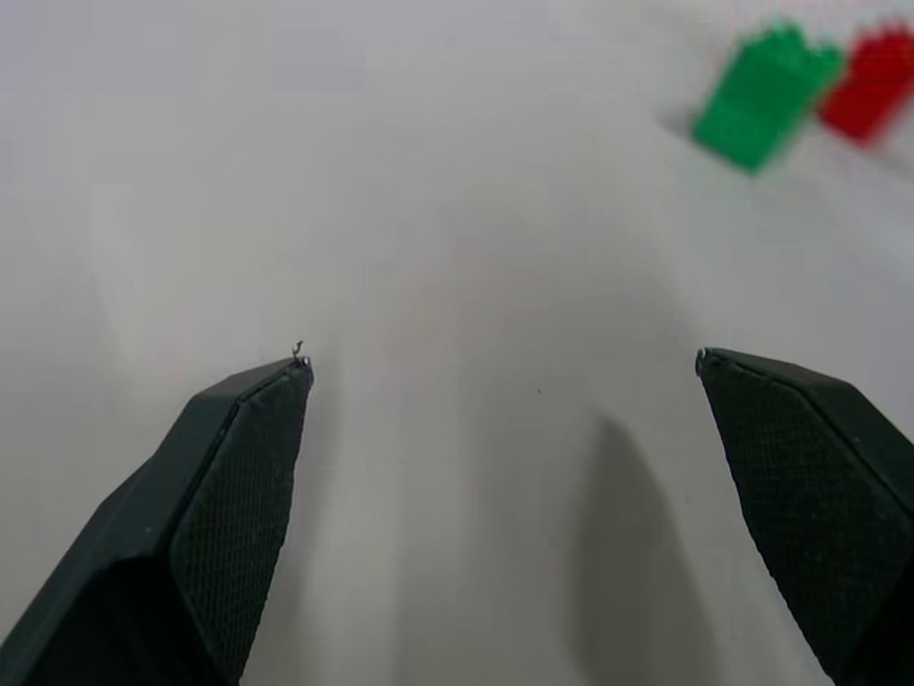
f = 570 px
Q: Measured side to side, is the green cube @ <776, 79> larger than 70 mm? Answer yes or no.
A: No.
Q: Find the depth of the green cube @ <776, 79>. (Unit: millimetres)
A: The camera is 183 mm from the green cube @ <776, 79>.
